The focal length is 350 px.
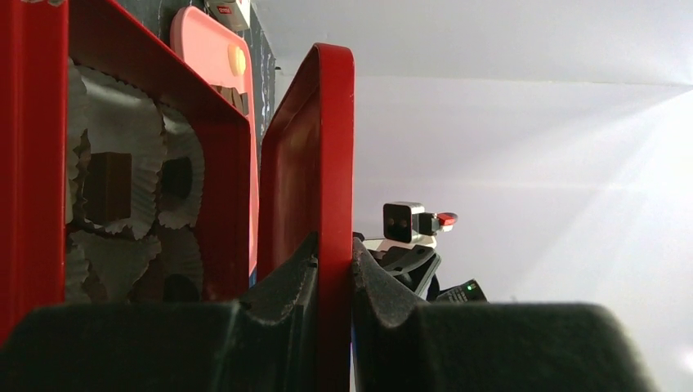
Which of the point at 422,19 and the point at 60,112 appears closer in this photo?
the point at 60,112

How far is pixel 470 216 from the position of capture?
0.793 metres

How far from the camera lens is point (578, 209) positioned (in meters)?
0.777

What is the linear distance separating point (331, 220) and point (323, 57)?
2.21 inches

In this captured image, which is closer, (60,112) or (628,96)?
(60,112)

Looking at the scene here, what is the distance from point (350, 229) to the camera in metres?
0.113

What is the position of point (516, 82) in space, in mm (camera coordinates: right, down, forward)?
(405, -270, 807)

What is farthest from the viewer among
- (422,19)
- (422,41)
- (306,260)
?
(422,41)

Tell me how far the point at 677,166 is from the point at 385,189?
0.659 meters

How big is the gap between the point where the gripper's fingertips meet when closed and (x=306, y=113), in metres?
0.071

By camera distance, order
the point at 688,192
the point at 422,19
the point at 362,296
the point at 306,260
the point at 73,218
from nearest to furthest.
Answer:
the point at 362,296 → the point at 306,260 → the point at 73,218 → the point at 422,19 → the point at 688,192

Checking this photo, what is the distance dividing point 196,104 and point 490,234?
2.351 ft

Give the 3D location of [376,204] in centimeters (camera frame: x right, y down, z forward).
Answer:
(8.2, 1.2, 80.2)

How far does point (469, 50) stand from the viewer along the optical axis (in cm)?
69.3

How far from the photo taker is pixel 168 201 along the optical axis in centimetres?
24.1

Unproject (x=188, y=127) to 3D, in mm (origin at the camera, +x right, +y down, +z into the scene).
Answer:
(-118, -56, 273)

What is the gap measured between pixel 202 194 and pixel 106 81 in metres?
0.119

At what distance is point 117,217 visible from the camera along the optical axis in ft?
0.608

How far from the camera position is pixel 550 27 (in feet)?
1.981

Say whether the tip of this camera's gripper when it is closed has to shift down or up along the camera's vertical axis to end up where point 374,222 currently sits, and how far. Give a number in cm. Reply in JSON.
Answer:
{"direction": "down", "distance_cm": 3.4}

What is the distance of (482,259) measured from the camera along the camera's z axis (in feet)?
2.576

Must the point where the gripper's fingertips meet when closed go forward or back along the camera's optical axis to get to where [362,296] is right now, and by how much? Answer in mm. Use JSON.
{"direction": "back", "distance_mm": 66}

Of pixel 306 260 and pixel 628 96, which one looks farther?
pixel 628 96

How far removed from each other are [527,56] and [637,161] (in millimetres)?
363

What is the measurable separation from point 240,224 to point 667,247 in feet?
3.078

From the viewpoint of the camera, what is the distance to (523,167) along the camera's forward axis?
0.789m

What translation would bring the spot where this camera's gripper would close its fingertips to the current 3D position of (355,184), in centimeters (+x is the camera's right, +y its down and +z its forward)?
(3.8, -5.1, 65.9)
